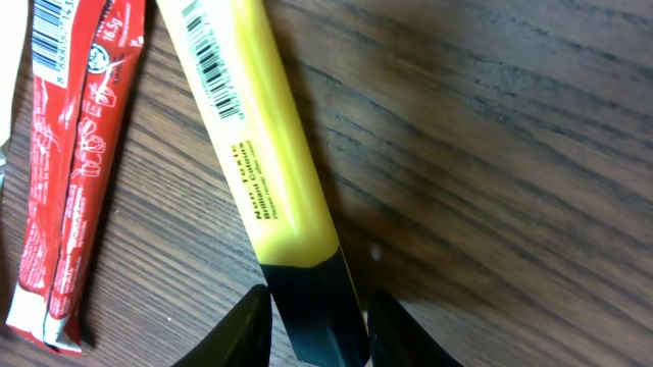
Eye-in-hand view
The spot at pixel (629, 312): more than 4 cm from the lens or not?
Yes.
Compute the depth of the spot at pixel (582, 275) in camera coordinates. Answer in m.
About 0.085 m.
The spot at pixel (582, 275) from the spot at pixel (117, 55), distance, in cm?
About 13.9 cm.
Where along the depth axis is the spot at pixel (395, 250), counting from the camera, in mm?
About 96 mm.
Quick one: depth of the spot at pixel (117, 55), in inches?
About 3.6 in.
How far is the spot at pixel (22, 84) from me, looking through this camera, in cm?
About 10.7 cm.
